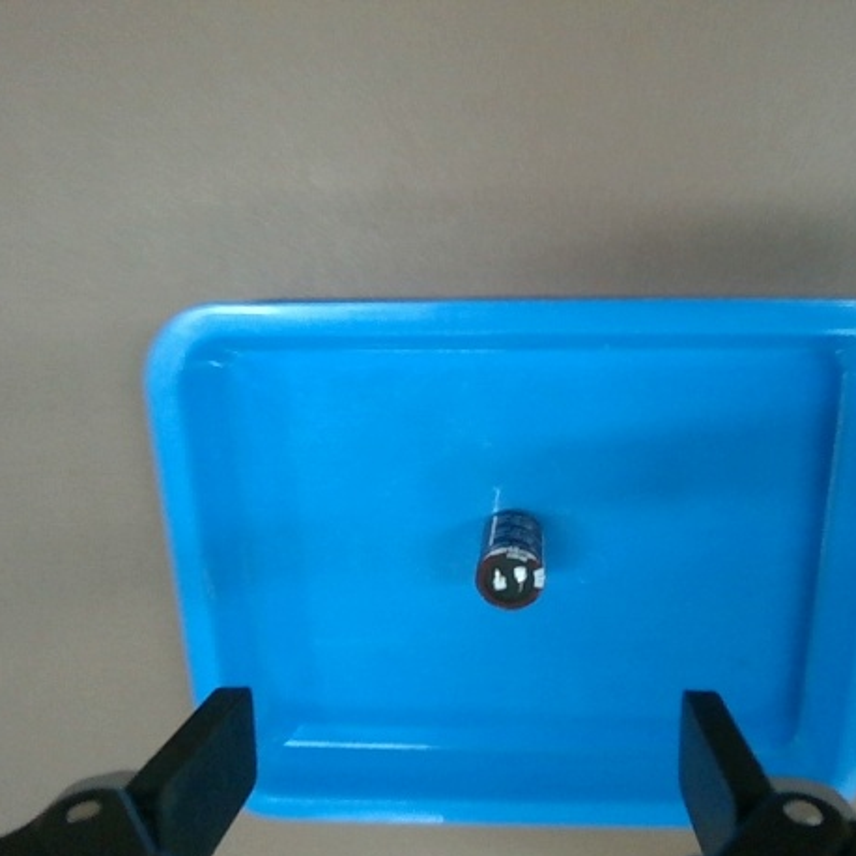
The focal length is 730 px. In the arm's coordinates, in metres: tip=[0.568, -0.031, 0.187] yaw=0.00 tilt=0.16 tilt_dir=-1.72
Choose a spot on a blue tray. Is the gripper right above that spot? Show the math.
Blue tray: pixel (713, 456)
Going straight down, the gripper lands at: (499, 487)
Error right in the image ~ 0.102 m
Error up in the image ~ 0.013 m
Image right, in the arm's axes = (cos(yaw), sin(yaw)) = (cos(0.00), sin(0.00)) = (1.000, 0.000)
Image up, in the arm's axes = (-sin(yaw), cos(yaw)) = (0.000, 1.000)
Move = error right * image right + error up * image up = 0.102 * (1.000, 0.000) + 0.013 * (0.000, 1.000) = (0.102, 0.013) m
New position = tip + move = (0.568, -0.031) + (0.102, 0.013) = (0.670, -0.018) m
Length of the move = sqrt(0.102**2 + 0.013**2) = 0.103 m
Lined up (within 0.02 m)? 0.103 >= 0.02, so no
